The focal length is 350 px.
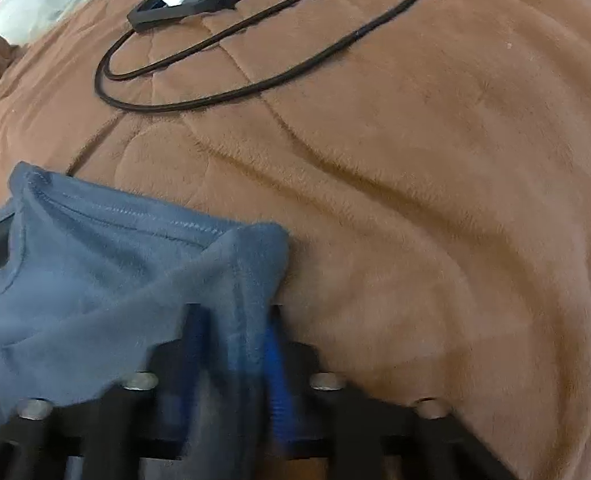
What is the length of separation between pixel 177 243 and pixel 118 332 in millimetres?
42

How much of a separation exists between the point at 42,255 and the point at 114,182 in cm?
5.7

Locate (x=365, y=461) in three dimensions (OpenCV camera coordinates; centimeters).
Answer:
(1.5, 4.0, 5.7)

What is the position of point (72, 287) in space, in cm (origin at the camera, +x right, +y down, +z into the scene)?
(-10.2, 2.3, 14.3)

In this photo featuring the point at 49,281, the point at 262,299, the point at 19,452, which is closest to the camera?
the point at 19,452

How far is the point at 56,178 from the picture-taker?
0.162m

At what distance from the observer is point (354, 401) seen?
73mm

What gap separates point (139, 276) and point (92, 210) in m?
0.047

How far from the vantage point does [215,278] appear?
113mm

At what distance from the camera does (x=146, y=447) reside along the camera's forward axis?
0.060 meters

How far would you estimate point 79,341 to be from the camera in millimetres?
129

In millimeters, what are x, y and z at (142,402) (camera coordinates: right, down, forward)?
(-31, 36, 67)

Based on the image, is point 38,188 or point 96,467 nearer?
point 96,467

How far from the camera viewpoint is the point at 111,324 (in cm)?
12.5

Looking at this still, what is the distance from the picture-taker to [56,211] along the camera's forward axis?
0.155 meters

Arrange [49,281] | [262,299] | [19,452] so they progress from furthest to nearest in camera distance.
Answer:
[49,281] → [262,299] → [19,452]

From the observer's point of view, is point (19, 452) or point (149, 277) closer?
point (19, 452)

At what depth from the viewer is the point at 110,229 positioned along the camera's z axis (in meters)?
0.142

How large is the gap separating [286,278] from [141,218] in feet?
0.218

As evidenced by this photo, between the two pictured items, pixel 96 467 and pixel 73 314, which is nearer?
pixel 96 467

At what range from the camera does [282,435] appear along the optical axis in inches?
2.63

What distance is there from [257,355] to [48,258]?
12.8 cm

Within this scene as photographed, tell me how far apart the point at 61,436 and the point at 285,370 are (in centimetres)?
5.4
